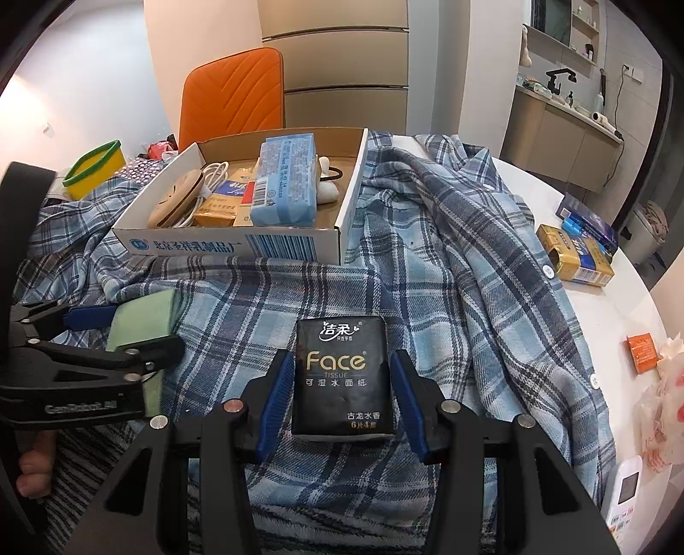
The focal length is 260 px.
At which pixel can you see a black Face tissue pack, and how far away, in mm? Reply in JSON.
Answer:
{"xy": [339, 376], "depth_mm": 114}

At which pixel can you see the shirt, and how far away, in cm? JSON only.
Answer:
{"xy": [449, 278], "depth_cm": 17.2}

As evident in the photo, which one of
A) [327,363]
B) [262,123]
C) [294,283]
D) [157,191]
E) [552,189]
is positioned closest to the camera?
[327,363]

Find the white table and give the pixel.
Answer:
[606, 308]

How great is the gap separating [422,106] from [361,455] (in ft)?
5.33

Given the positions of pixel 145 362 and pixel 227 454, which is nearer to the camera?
pixel 227 454

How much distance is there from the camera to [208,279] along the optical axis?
187mm

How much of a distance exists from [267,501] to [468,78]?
4.067ft

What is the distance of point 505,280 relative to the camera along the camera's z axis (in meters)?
0.15

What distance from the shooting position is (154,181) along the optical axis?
0.770 feet

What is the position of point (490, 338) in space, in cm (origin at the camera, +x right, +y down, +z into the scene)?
(8.8, 3.0, 13.5)

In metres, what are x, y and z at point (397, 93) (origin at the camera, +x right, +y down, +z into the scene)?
(0.207, -0.720, 0.760)

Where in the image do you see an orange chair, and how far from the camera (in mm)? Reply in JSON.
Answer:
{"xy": [233, 98], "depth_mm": 472}

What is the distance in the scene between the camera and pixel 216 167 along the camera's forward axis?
0.858ft

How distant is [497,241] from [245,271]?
183 millimetres

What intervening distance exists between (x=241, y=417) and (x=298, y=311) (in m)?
0.10

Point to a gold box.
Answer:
[573,255]

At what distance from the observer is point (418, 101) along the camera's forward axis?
116.7 centimetres

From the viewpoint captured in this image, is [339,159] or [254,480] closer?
[254,480]

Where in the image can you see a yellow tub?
[92,170]

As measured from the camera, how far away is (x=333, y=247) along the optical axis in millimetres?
167

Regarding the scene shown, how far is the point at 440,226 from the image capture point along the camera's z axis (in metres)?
0.20

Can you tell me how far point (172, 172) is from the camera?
25.9cm
